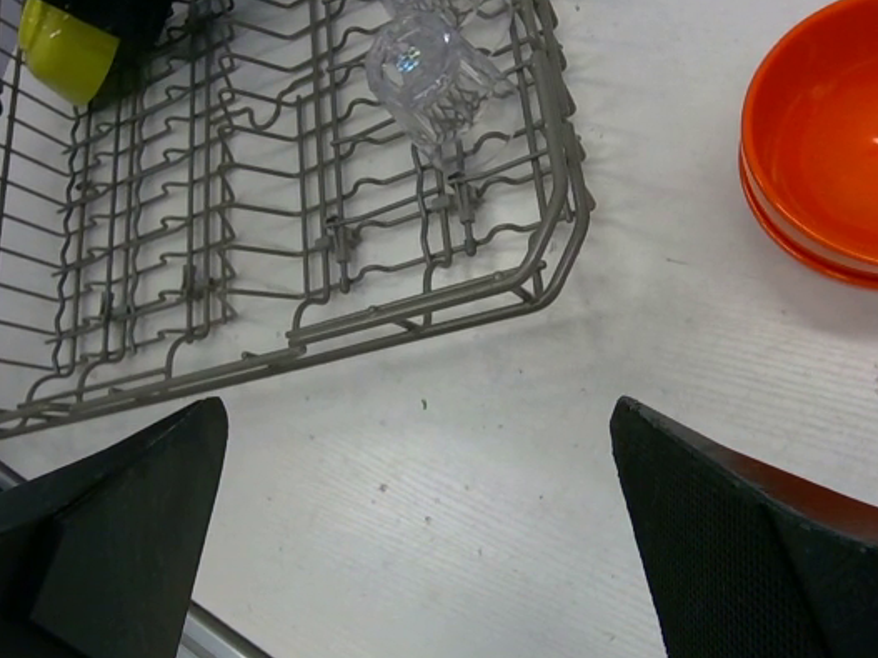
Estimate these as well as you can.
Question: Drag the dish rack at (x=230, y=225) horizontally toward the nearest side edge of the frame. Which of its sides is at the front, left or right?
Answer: Left.

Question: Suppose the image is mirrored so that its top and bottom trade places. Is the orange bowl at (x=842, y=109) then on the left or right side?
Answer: Right.

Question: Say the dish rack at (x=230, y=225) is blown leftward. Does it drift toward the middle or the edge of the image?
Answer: The edge.

